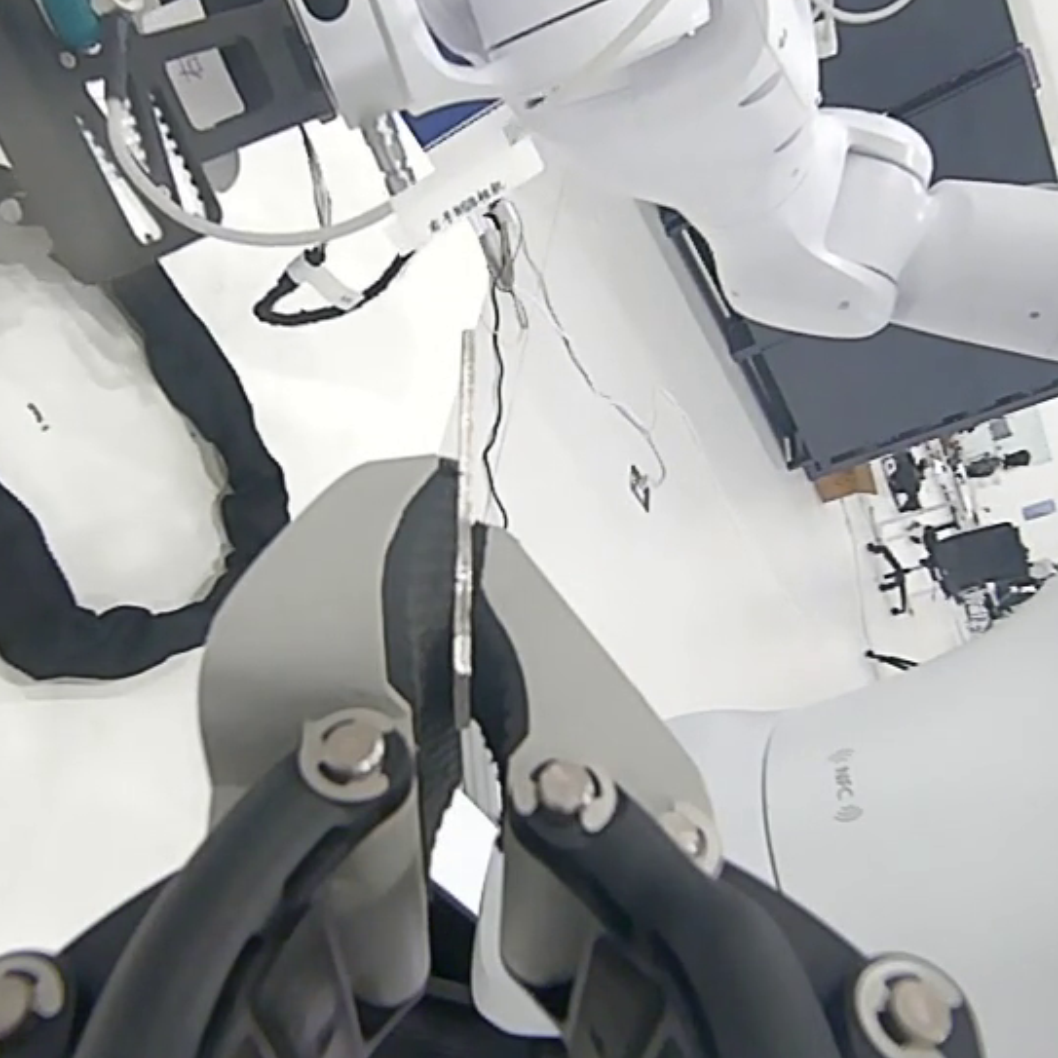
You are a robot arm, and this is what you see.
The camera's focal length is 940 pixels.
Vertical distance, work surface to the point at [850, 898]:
186 mm
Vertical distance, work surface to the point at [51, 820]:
0 mm
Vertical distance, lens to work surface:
293 mm
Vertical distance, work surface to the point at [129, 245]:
142 mm
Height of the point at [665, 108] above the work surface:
243 mm
